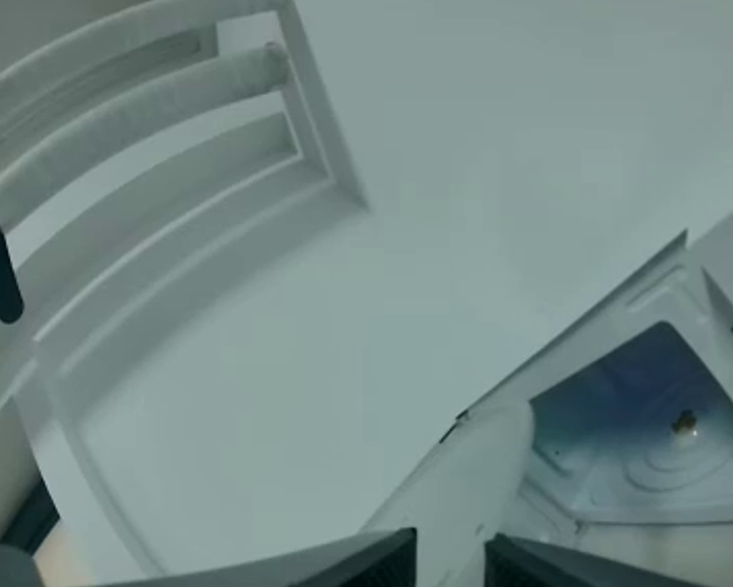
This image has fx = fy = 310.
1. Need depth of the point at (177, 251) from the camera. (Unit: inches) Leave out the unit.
32.7
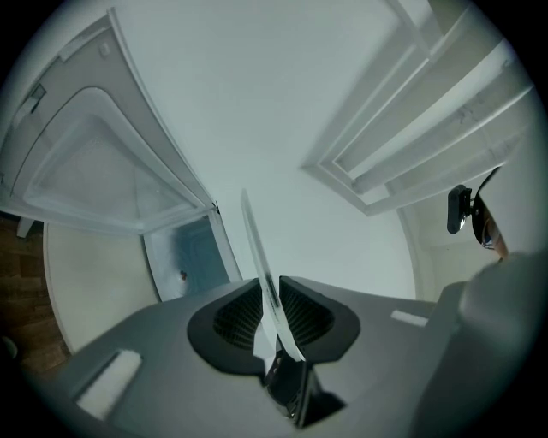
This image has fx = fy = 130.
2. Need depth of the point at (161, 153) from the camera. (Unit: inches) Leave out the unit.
3.8
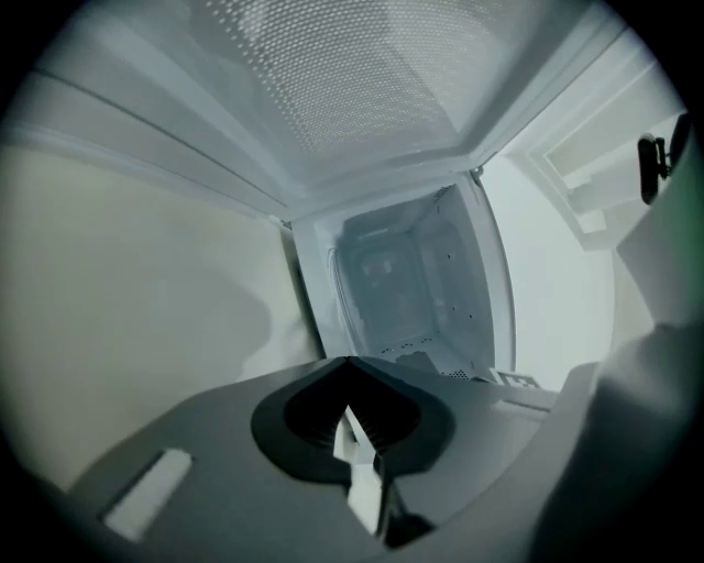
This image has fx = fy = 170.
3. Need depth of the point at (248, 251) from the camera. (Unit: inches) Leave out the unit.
5.2
